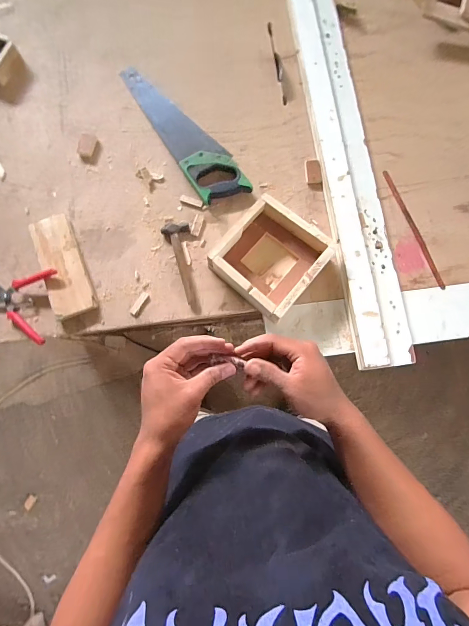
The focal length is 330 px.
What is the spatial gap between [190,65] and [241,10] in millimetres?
207

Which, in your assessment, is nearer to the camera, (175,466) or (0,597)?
(175,466)

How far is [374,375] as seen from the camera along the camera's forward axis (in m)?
1.398

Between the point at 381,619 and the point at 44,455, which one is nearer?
the point at 381,619

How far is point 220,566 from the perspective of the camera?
0.284 metres

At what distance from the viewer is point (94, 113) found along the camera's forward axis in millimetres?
787

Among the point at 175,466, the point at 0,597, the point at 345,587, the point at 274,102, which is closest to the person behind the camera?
the point at 345,587

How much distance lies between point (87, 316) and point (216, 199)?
38.3 cm

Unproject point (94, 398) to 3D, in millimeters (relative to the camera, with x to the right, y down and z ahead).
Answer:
(-599, 365, 1412)

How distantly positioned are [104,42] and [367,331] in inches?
37.95

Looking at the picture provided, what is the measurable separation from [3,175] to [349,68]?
0.871 m

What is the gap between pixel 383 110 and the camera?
0.810 metres

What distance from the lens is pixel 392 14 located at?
33.33 inches

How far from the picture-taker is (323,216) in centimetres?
75.7

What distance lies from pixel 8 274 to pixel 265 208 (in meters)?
0.568

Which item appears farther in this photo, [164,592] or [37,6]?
[37,6]

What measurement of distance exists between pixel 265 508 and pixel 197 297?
17.79 inches

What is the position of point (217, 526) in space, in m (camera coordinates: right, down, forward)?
(-0.017, 0.214, 0.330)

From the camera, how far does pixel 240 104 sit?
81.9cm

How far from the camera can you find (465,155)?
793 mm

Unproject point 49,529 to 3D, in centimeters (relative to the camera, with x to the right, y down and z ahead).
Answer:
(-72.8, 85.1, 129.6)

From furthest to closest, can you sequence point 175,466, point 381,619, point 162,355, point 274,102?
point 274,102, point 175,466, point 162,355, point 381,619

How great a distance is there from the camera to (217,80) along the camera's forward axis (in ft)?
2.757
